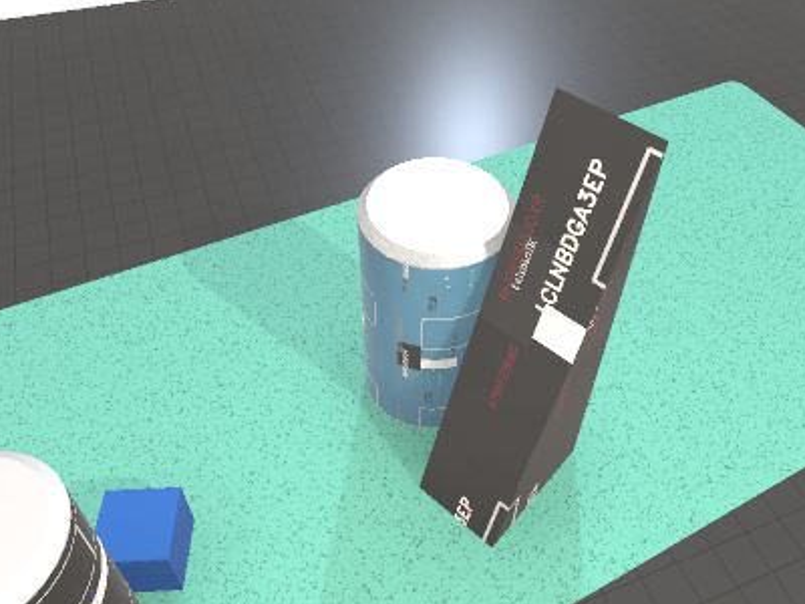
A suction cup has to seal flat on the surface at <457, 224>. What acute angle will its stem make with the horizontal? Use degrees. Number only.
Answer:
90
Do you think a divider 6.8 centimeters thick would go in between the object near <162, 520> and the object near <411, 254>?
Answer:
yes
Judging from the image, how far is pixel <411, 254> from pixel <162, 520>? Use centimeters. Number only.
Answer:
14.8
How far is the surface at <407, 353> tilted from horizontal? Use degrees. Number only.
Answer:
90
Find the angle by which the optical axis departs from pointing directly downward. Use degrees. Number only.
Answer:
41
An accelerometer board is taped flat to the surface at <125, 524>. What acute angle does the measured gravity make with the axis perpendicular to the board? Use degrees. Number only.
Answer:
0
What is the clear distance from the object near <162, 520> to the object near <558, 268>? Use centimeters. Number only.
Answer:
10.0
